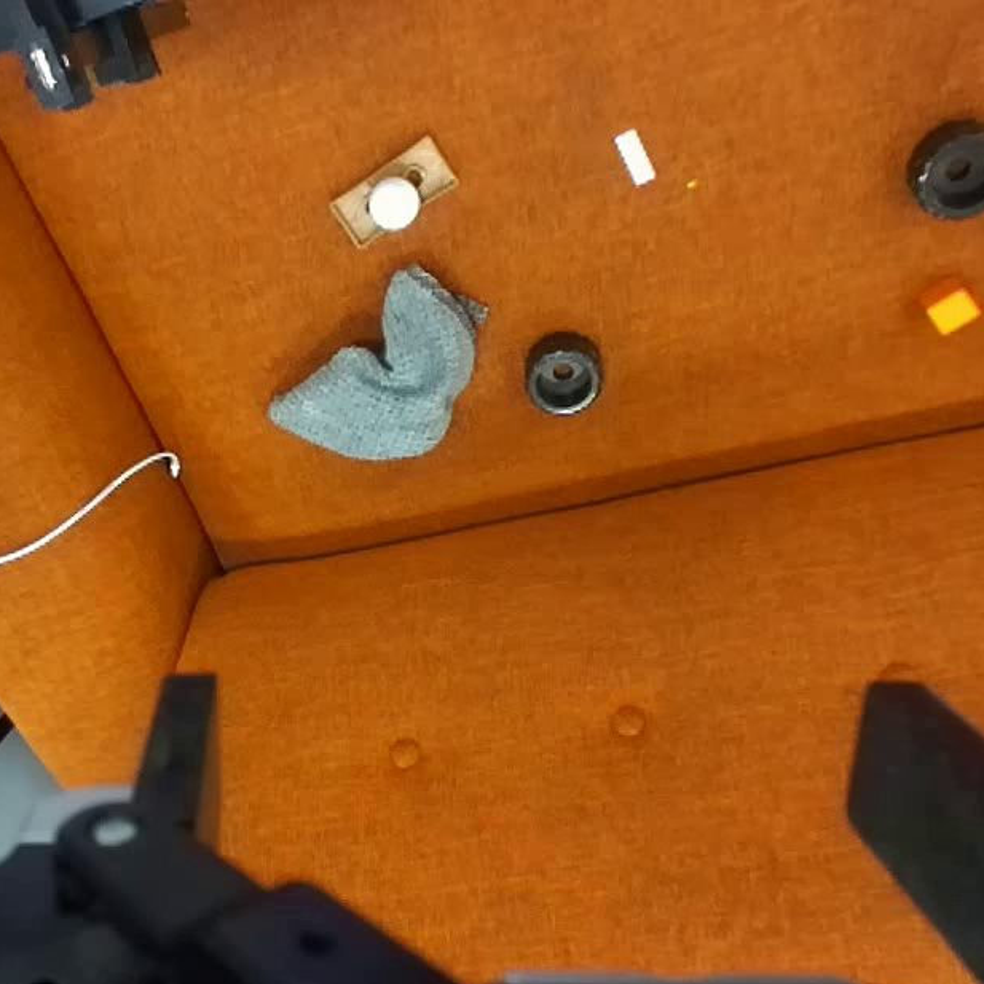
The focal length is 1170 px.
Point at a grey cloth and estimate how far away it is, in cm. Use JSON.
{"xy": [396, 373], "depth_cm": 91.5}
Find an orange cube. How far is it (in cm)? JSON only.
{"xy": [951, 305], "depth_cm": 84.8}
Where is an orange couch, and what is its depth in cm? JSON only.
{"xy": [582, 860], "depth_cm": 82.5}
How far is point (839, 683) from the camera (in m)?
0.813
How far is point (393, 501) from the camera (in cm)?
106.4
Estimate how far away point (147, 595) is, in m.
1.067
